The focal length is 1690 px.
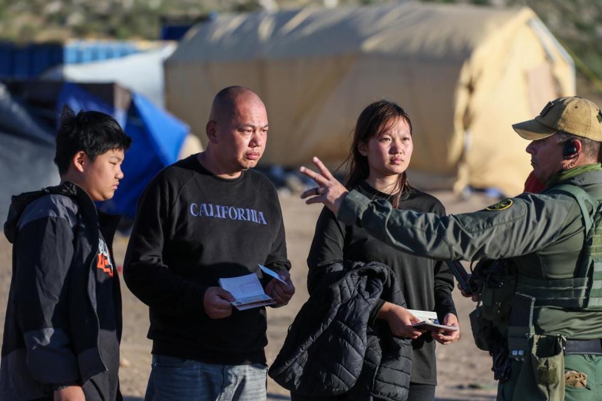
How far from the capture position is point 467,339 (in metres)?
15.7

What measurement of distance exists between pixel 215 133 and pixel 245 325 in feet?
2.70

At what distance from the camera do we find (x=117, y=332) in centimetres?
636

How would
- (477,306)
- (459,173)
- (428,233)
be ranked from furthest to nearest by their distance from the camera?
(459,173), (477,306), (428,233)

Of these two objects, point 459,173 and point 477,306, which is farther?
point 459,173

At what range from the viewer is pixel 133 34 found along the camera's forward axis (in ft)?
246

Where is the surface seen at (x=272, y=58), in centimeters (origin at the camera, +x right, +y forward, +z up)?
(-60, 3566, 299)

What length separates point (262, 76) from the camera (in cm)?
3628

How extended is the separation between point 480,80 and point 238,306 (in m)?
26.1

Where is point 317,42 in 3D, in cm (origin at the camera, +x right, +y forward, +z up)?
(35, 3531, 330)

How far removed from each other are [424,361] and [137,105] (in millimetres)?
17492

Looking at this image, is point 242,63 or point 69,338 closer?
point 69,338

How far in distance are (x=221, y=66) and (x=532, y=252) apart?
31492 mm

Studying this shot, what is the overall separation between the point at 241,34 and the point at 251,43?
3.23ft

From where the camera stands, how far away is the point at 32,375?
5.86 metres

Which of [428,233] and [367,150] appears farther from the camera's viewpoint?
[367,150]

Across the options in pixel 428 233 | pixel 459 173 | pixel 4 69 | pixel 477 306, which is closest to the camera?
pixel 428 233

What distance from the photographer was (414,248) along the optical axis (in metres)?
5.81

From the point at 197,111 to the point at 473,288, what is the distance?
3170cm

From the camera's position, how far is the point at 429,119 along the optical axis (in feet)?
107

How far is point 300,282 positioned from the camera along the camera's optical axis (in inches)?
768

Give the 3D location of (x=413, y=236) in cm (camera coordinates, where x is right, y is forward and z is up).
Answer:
(38, 579, -12)

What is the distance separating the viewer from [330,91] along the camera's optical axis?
35.0 metres
